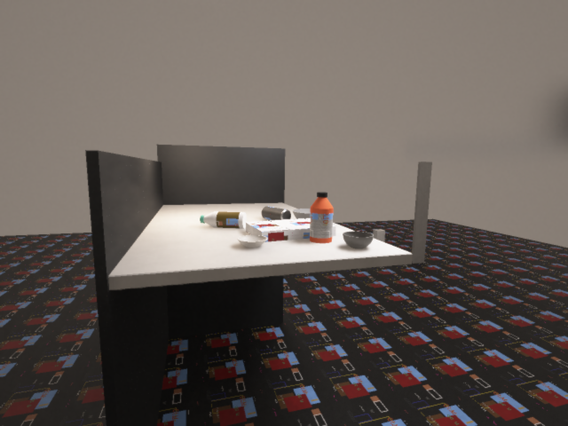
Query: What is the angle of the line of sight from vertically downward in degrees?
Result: 82°
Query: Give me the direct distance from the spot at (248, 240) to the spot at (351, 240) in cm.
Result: 28 centimeters
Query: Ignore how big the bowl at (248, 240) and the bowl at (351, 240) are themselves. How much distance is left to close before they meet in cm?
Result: 20 centimeters
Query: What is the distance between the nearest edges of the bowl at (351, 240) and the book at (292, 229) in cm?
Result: 10 centimeters
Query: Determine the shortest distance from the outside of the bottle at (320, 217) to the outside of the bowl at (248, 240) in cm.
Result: 13 centimeters
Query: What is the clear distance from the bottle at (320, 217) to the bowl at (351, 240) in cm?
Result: 4 centimeters
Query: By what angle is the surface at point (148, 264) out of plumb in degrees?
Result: 90°
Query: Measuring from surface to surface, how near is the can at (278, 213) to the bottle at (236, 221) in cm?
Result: 14 centimeters
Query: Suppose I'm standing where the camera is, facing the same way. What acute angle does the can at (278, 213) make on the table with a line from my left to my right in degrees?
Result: 49°
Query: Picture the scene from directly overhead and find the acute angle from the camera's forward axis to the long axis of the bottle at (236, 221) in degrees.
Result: 84°
